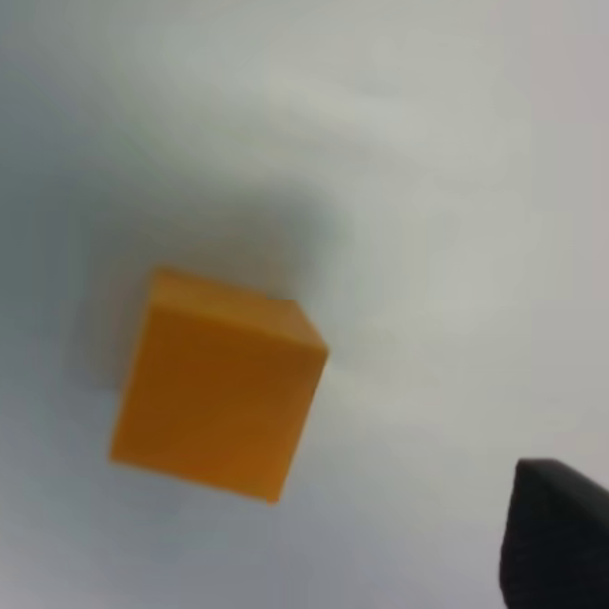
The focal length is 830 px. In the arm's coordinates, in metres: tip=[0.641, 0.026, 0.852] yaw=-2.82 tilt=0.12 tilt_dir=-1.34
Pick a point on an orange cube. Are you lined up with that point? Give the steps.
Orange cube: pixel (228, 366)
Spot straight below the gripper: (196, 339)
Gap right in the image ≈ 0.007 m
Gap up in the image ≈ -0.007 m
Image right, in the arm's axes = (cos(yaw), sin(yaw)) = (cos(-2.82), sin(-2.82)) = (-0.949, -0.316)
Image up, in the arm's axes = (-sin(yaw), cos(yaw)) = (0.316, -0.949)
Move = gap right · image right + gap up · image up = 0.007 · (-0.949, -0.316) + (-0.007) · (0.316, -0.949) = (-0.009, 0.004) m
Target = tip + move = (0.641, 0.026) + (-0.009, 0.004) = (0.632, 0.030) m
Distance to move = √((-0.009)² + 0.004²) = 0.010 m
Lined up (within 0.02 m)? 0.010 < 0.02, so yes
